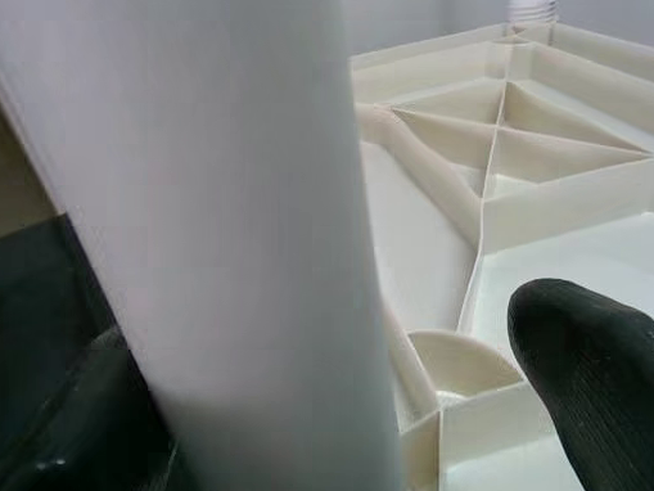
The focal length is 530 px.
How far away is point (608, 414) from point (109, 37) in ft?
0.250

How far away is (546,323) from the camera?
0.292 ft

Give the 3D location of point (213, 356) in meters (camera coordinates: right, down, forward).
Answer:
(-0.013, 0.013, 0.060)

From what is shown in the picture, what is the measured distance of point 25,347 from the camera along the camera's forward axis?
32.0cm

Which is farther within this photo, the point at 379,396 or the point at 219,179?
the point at 379,396

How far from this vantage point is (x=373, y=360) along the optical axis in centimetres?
6.9

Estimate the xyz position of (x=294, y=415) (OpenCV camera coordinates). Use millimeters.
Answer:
(-4, 21, 65)

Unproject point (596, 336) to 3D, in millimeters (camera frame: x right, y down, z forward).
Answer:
(38, 13, 75)

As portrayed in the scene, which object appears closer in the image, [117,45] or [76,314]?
[117,45]

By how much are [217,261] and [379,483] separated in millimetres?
44

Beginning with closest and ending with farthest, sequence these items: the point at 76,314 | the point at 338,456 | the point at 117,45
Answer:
the point at 117,45
the point at 338,456
the point at 76,314

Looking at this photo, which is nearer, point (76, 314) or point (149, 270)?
point (149, 270)

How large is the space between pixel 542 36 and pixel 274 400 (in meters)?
0.499

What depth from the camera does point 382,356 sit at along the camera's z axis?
0.072m

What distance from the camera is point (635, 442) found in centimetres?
6.7

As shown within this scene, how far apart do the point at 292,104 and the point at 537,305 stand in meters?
0.061

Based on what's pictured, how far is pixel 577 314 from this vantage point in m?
0.081

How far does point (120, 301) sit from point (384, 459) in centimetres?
4.4

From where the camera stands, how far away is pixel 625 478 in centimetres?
6.8

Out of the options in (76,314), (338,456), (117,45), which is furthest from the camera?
(76,314)

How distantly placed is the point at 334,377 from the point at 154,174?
3.2 centimetres

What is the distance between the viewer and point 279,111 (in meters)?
0.052

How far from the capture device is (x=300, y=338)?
0.060 m
